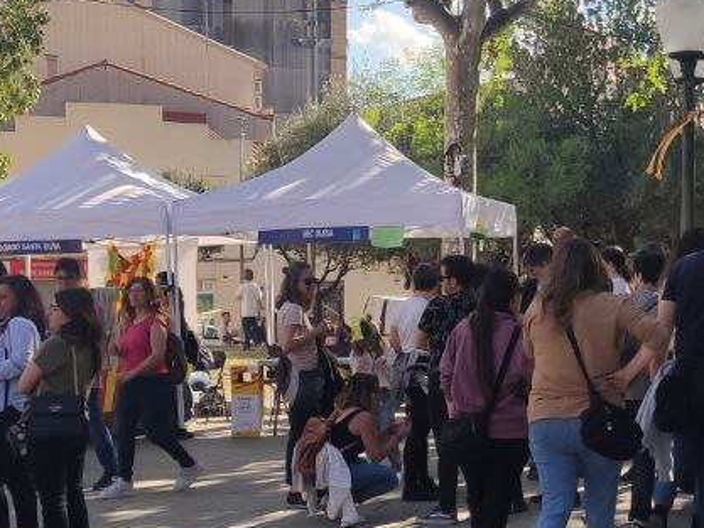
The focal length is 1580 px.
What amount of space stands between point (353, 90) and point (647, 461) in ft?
154

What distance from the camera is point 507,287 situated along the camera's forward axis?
7499mm

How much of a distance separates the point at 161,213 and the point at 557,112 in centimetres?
2409

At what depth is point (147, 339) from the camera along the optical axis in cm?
1177

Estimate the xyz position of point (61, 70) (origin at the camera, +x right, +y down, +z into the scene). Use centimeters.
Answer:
(-971, -652, 5472)

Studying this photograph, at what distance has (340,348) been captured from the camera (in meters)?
14.5

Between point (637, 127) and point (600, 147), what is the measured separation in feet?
3.48

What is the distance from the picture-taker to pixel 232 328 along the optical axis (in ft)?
105

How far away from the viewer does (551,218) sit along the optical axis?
1498 inches

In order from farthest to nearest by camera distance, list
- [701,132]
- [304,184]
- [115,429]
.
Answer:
[701,132], [304,184], [115,429]

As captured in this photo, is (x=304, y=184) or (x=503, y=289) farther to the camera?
(x=304, y=184)

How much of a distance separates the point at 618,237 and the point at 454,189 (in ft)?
80.0

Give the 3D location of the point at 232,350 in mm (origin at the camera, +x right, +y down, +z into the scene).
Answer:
(-1843, 1348, 24863)

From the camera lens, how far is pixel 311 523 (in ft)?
33.3

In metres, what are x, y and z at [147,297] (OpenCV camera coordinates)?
(-1.51, 0.26, 11.99)

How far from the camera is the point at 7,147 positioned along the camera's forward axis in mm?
53582

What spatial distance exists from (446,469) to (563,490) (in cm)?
289

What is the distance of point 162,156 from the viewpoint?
5400cm

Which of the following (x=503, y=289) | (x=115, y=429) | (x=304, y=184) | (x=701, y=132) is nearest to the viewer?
(x=503, y=289)

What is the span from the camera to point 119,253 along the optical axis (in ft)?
63.9

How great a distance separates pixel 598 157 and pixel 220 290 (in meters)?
9.85
